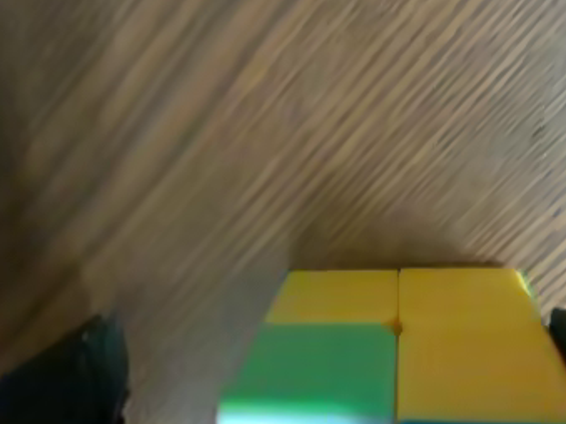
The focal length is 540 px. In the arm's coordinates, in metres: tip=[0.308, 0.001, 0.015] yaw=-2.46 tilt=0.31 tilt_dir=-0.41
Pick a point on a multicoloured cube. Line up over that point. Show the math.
Multicoloured cube: at (463, 344)
Going straight down, the gripper lands at: (321, 342)
Error right in the image ≈ 0.023 m
Error up in the image ≈ 0.006 m
Image right, in the arm's axes = (cos(yaw), sin(yaw)) = (cos(-2.46), sin(-2.46)) = (-0.777, -0.630)
Image up, in the arm's axes = (-sin(yaw), cos(yaw)) = (0.630, -0.777)
Move = error right × image right + error up × image up = 0.023 × (-0.777, -0.630) + 0.006 × (0.630, -0.777) = (-0.014, -0.019) m
Goal = tip + move = (0.308, 0.001) + (-0.014, -0.019) = (0.294, -0.018) m
Length of the move = √((-0.014)² + (-0.019)²) = 0.024 m
Lined up already (within 0.02 m)? 0.024 ≥ 0.02, so no
